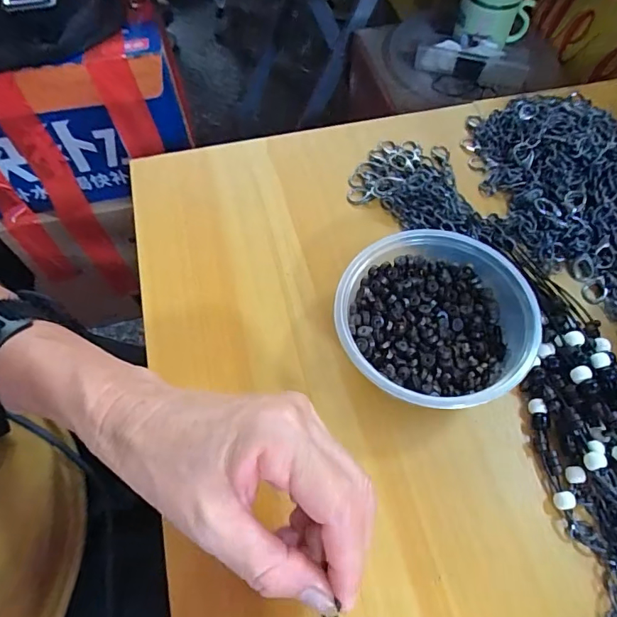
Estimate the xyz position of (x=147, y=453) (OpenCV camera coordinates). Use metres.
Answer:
(-0.064, 0.058, 0.187)

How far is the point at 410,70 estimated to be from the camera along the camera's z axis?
0.68 metres

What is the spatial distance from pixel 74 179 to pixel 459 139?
0.51m

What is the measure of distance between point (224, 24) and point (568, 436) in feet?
4.57

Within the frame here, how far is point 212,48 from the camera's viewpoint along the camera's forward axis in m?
1.33

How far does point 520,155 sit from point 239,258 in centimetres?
23.0

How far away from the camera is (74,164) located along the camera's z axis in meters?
0.64

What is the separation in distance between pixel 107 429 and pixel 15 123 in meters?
0.51

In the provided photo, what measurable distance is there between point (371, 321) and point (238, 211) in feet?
0.50

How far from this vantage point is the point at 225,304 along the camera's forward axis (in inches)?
12.46

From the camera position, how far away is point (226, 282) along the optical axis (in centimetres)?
32.5

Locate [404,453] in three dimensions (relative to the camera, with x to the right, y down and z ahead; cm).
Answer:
(5.5, 8.3, 25.9)

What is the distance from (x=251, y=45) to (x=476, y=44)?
859mm

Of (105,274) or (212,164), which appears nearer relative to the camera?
(212,164)

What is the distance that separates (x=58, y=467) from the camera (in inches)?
13.59

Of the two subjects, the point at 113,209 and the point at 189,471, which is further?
the point at 113,209

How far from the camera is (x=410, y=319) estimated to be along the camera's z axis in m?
0.28

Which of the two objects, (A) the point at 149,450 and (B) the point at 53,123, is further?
(B) the point at 53,123

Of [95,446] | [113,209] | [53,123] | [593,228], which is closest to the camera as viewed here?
[95,446]

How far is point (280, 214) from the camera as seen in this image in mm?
353

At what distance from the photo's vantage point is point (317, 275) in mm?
326

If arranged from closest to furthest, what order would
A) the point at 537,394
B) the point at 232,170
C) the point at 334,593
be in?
the point at 334,593, the point at 537,394, the point at 232,170

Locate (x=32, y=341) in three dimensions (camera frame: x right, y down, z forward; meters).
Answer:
(-0.138, 0.017, 0.242)
